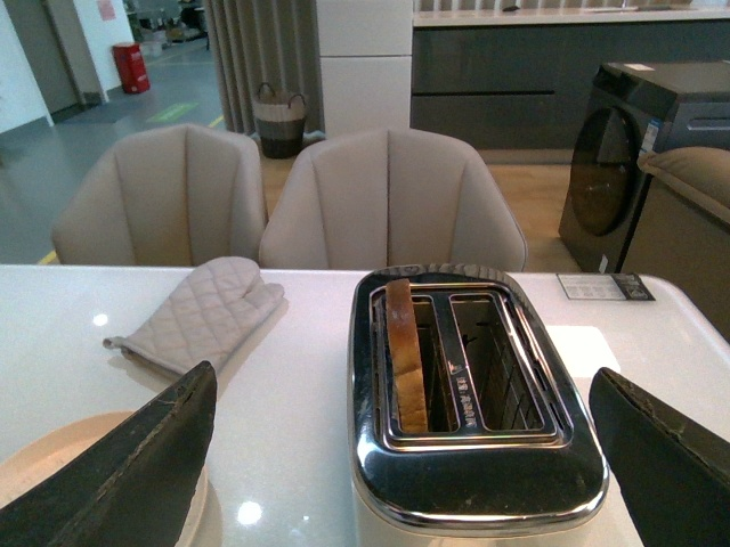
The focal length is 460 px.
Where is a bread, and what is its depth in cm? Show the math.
Pixel: (406, 360)
Endpoints: (391, 358), (420, 354)
Apparent size = sqrt((420 - 391)^2 + (358 - 354)^2) = 29 px
Real size ≈ 2.0 cm
Depth = focal length * real size / apparent size = 460 * 2.0 / 29 = 31.7 cm
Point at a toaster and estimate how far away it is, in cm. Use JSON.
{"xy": [475, 479], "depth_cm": 24.6}
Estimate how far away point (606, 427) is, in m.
0.094
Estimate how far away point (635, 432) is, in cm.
8.5
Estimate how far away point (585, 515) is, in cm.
23.5
